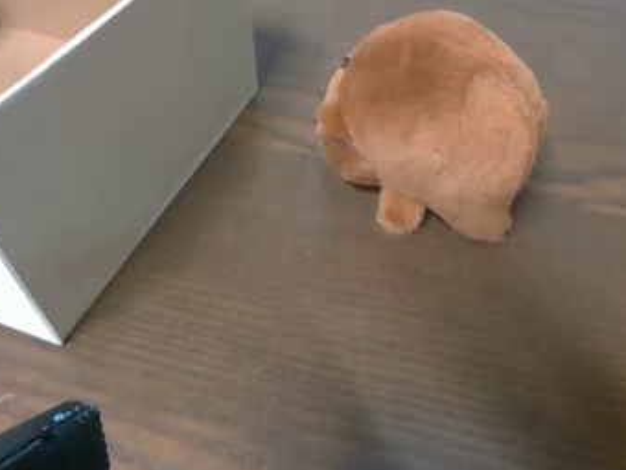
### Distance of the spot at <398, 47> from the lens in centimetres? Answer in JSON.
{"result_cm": 24.7}

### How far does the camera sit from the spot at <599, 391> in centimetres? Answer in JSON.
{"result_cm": 23.1}

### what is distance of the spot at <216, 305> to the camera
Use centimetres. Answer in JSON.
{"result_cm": 26.5}

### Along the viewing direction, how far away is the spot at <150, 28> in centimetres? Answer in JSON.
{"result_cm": 24.7}

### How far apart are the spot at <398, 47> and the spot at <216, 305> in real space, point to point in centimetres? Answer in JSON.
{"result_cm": 13.5}

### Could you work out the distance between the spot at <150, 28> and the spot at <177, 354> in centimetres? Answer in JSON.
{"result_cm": 13.1}

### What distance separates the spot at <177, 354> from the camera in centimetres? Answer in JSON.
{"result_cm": 24.9}

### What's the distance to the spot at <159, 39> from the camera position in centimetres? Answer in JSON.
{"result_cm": 25.3}

